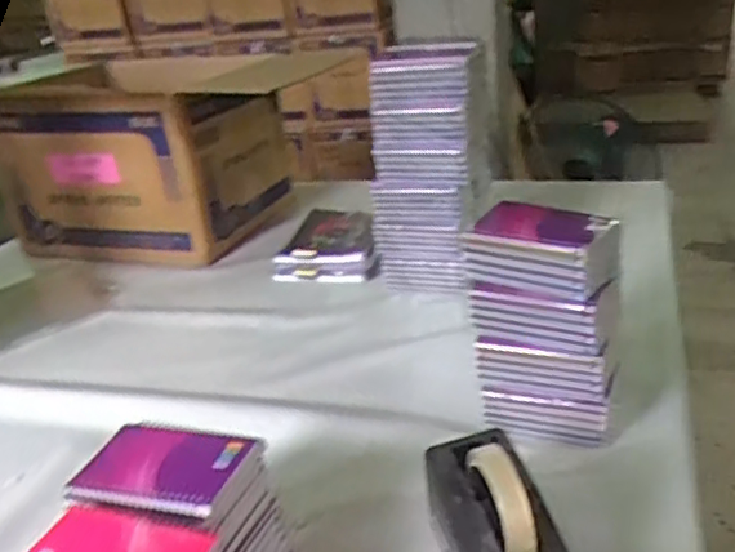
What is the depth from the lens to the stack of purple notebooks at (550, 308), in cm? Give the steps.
Edges: (540, 205), (540, 437)
Actual span parallel to the image plane ≈ 23.4 cm
Apparent span = 437 − 205 = 232 px
Focal length ≈ 730 px
Distance = focal length × actual span / apparent span = 730 × 23.4 / 232 = 73.6 cm
